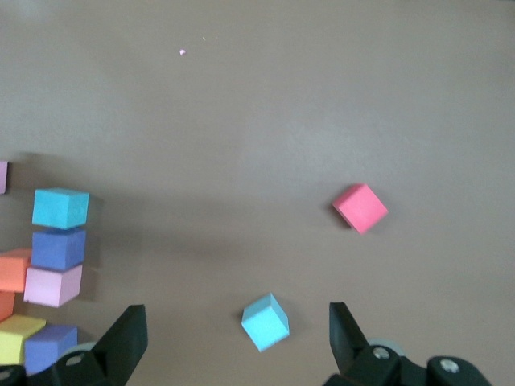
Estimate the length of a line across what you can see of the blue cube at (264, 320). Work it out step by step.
Real size: about 7.7 cm
Edge pixels: (253, 303), (277, 341)
Size in the image = sqrt((277 - 253)^2 + (341 - 303)^2) = 45 px
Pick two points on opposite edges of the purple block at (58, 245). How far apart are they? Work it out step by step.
Real size: about 7.0 cm
Edge pixels: (58, 229), (58, 269)
Size in the image = 269 - 229 = 40 px
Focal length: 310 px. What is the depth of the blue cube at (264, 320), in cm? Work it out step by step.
Depth = focal length * real size / size in the image = 310 * 7.7 / 45 = 53.0 cm
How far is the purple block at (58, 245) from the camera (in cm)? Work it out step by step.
Depth = focal length * real size / size in the image = 310 * 7.0 / 40 = 54.2 cm
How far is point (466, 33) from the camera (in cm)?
54.1
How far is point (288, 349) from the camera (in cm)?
59.2
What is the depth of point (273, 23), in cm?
55.2
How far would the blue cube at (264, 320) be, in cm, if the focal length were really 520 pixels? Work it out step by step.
Depth = focal length * real size / size in the image = 520 * 7.7 / 45 = 89.0 cm
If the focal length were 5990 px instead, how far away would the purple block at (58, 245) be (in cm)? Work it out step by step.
Depth = focal length * real size / size in the image = 5990 * 7.0 / 40 = 1048.2 cm
